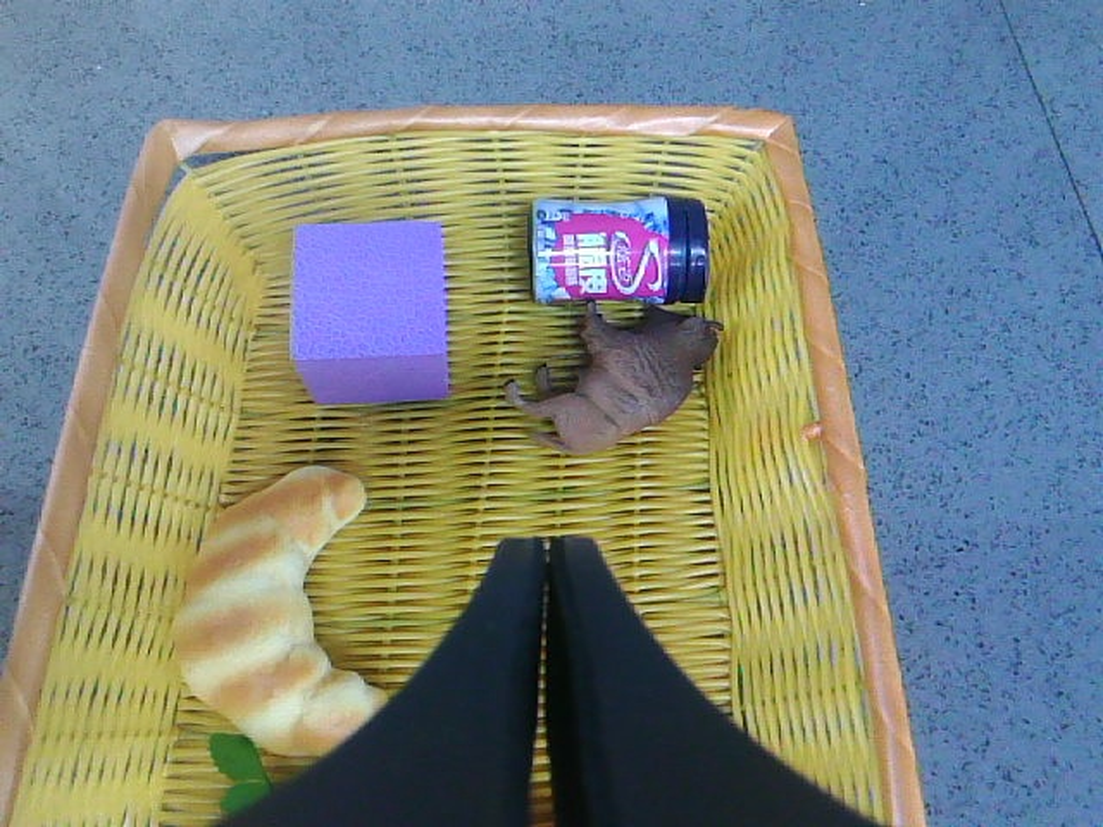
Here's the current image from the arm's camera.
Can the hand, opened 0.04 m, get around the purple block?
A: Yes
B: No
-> B: No
